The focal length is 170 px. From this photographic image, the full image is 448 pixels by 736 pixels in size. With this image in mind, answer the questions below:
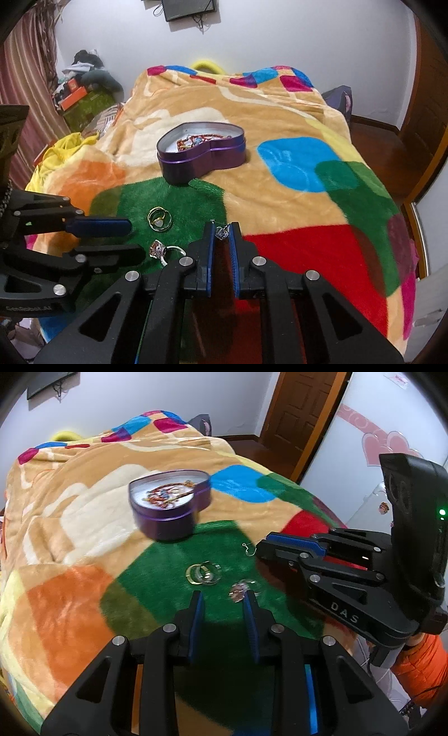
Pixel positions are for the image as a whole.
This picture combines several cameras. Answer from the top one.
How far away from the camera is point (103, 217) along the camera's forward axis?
0.385 ft

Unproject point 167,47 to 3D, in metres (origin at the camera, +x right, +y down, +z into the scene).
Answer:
(-0.421, -1.156, 1.055)

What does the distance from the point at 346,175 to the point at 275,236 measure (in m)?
0.125

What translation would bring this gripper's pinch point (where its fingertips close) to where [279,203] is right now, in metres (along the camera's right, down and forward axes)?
(0.051, -0.021, 0.012)

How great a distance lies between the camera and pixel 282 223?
0.125 metres

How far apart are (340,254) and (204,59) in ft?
4.924

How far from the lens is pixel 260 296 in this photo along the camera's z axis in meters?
0.065

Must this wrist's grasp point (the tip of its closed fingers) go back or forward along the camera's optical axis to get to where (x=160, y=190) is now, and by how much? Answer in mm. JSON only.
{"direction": "forward", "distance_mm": 49}

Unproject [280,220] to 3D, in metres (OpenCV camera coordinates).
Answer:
(0.049, 0.027, 0.127)

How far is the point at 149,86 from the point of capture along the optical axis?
0.561 m

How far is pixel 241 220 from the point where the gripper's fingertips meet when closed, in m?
0.020

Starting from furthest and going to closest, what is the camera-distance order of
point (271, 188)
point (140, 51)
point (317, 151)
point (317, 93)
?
point (140, 51)
point (317, 93)
point (317, 151)
point (271, 188)

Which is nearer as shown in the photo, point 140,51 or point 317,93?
point 317,93

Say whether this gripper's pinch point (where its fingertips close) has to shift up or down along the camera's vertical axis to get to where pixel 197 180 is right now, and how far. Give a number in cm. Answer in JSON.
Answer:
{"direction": "up", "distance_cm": 4.1}

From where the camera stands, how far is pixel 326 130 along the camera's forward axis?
224 mm

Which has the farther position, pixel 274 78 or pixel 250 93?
pixel 274 78

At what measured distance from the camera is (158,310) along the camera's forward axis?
4.8 centimetres

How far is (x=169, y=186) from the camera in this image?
0.595 feet

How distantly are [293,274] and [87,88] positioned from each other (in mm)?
1847

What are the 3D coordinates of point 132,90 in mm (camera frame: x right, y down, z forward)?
(-400, -443, 652)

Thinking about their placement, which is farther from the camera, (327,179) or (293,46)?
(293,46)

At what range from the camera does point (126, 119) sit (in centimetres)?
34.4

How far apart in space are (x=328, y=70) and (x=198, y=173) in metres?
1.522

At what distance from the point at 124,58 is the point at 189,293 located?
1.860 meters

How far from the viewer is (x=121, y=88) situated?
138.0 cm

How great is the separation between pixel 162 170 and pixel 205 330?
0.156 meters

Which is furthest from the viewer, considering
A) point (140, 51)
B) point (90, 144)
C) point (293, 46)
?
point (140, 51)
